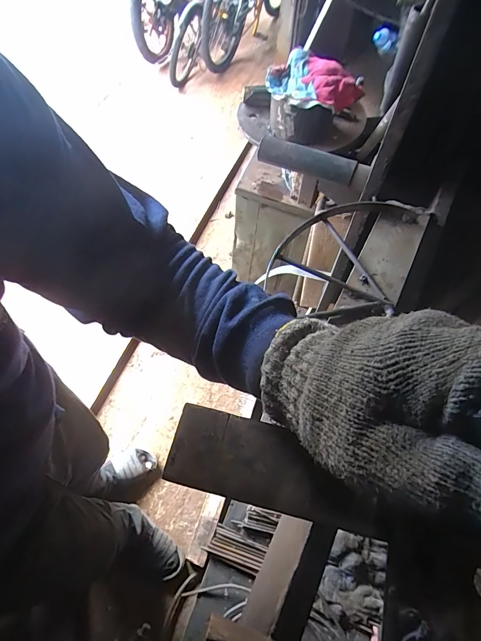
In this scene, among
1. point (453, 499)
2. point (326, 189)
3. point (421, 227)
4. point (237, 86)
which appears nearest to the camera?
point (453, 499)

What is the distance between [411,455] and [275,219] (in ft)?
3.289

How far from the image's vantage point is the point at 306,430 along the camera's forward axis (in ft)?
0.565

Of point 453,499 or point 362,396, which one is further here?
point 362,396

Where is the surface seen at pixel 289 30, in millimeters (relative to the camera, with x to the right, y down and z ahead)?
(315, -1884, 2241)

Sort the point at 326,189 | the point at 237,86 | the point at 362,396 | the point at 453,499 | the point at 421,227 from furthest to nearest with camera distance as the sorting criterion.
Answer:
the point at 237,86 → the point at 326,189 → the point at 421,227 → the point at 362,396 → the point at 453,499

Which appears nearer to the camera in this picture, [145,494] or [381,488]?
[381,488]

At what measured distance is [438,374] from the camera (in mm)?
130

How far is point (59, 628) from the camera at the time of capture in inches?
33.46

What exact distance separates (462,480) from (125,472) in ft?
3.694

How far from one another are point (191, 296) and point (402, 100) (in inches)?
11.54

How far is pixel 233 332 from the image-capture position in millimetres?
227

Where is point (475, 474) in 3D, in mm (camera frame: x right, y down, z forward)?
(82, 54, 121)

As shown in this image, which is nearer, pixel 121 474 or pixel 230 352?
pixel 230 352

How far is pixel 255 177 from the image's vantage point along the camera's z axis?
3.508 feet

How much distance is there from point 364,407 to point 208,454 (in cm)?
11.3

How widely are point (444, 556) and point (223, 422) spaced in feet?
0.454

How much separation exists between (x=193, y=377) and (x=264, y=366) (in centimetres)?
110.0

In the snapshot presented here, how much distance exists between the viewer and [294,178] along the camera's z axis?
3.316ft

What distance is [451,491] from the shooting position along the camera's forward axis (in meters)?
0.122

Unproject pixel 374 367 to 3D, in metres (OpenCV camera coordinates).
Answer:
(0.057, 0.020, 0.146)

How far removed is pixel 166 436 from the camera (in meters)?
1.193

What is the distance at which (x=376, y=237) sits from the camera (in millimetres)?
356
